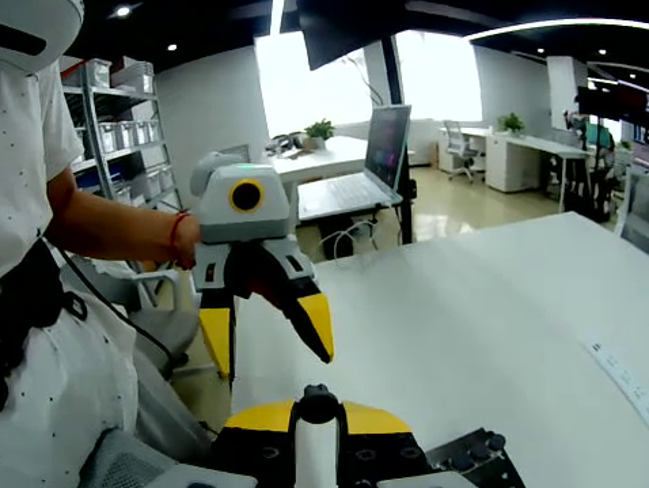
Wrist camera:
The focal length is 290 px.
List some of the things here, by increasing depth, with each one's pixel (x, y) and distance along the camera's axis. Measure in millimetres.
- silver laptop: [376, 185], 826 mm
- gray mesh chair: [175, 328], 1103 mm
- metal shelving rack: [88, 105], 1205 mm
- white office desk: [344, 155], 2228 mm
- green potted plant: [317, 135], 2850 mm
- white office desk: [512, 162], 2876 mm
- white cabinet: [509, 167], 2909 mm
- green potted plant: [511, 123], 2964 mm
- gray mesh chair: [459, 146], 3572 mm
- white office desk: [448, 162], 3881 mm
- white cabinet: [446, 159], 3947 mm

